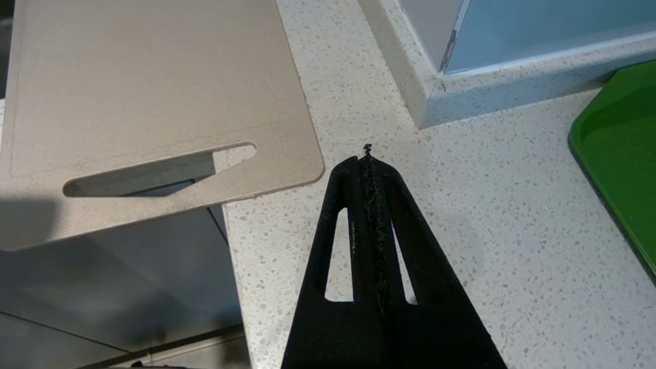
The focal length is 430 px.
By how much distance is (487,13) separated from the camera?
0.314 m

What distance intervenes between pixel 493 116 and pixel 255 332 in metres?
0.267

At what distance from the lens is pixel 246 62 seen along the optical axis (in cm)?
37.9

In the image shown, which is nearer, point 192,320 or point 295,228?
point 295,228

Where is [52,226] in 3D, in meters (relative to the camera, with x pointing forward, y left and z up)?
(0.320, 0.208, -0.032)

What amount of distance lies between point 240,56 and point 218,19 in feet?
0.156

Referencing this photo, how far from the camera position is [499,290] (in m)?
0.310

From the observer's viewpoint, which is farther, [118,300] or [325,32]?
[118,300]

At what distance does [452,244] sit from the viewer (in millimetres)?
325

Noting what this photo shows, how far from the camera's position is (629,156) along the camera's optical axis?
364mm

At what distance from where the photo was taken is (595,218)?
33.8 cm

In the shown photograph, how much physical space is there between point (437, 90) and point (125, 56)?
0.267 meters

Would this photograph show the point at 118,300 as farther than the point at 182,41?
Yes

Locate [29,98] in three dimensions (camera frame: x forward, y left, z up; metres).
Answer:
(0.356, 0.250, 0.072)

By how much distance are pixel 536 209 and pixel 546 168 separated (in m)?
0.041

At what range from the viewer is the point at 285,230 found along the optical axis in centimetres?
32.8

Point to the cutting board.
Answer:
(154, 78)

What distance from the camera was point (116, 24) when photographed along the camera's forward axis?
1.266 feet
